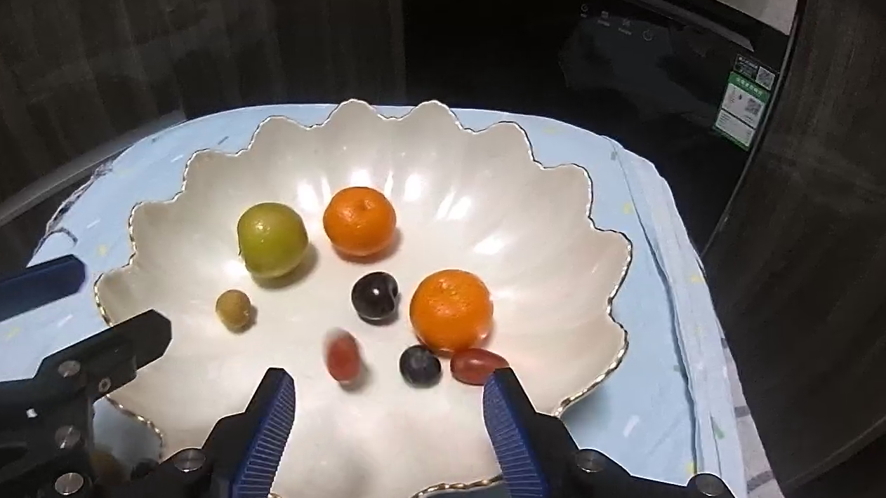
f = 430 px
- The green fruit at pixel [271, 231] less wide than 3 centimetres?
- No
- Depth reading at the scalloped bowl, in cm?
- Approximately 28.8 centimetres
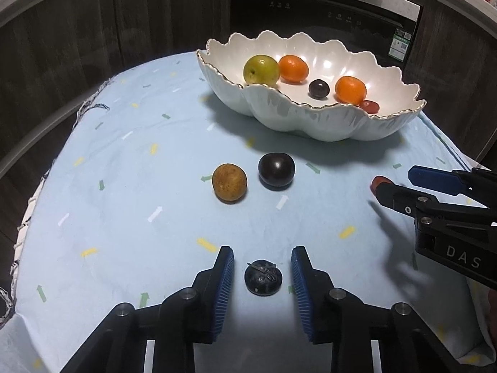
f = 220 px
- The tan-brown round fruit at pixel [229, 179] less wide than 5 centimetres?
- Yes
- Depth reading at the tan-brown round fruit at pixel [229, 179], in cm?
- Approximately 15.3 centimetres
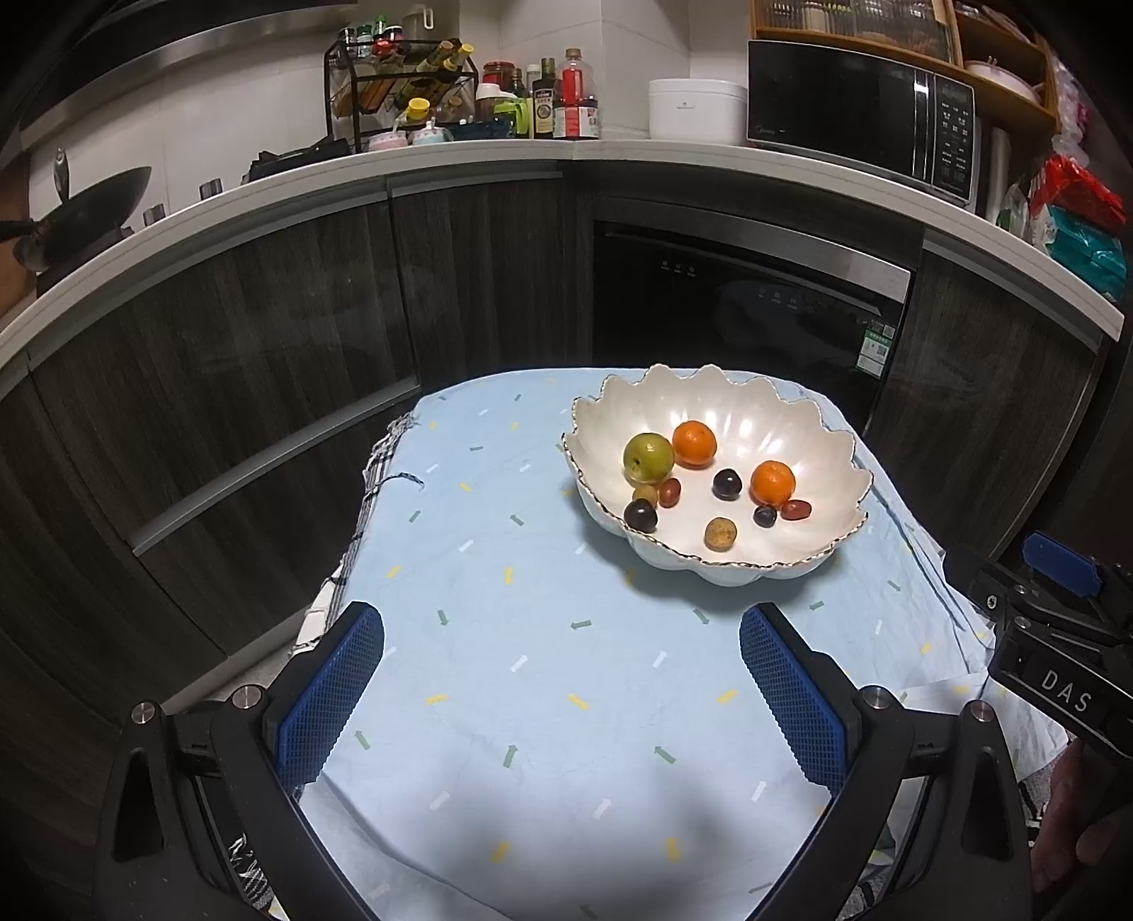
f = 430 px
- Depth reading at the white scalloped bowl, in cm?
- Approximately 43.8 centimetres
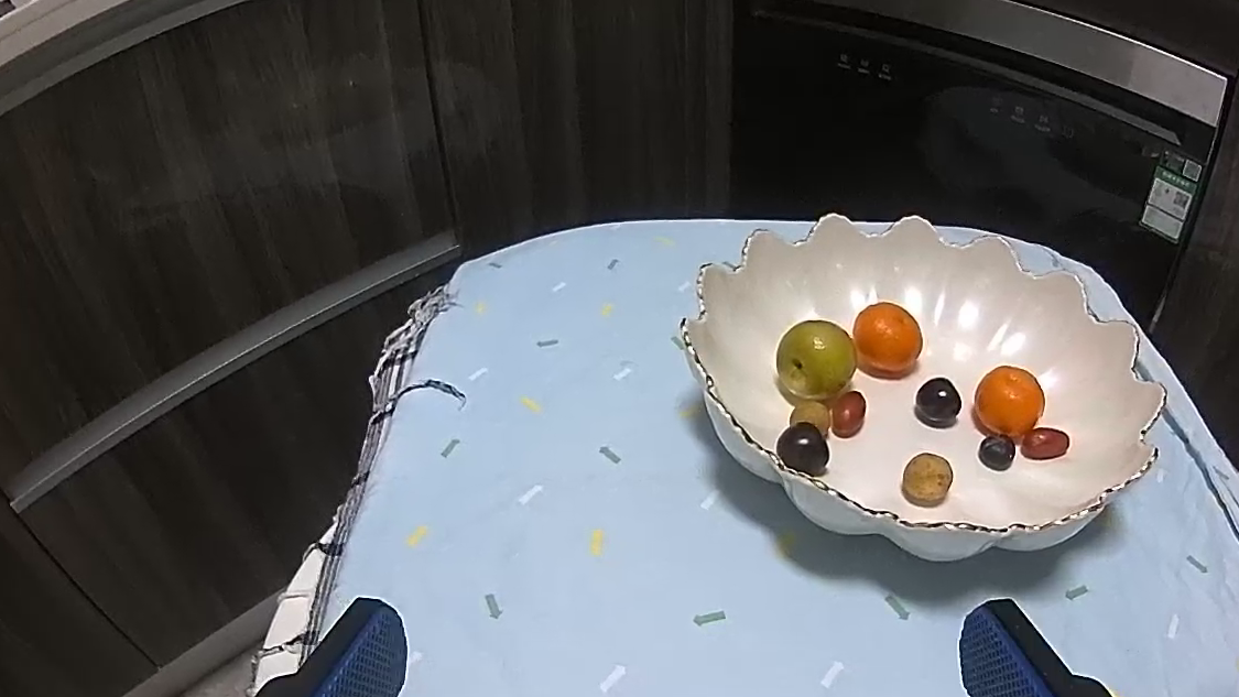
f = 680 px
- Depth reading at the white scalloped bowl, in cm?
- Approximately 43.8 centimetres
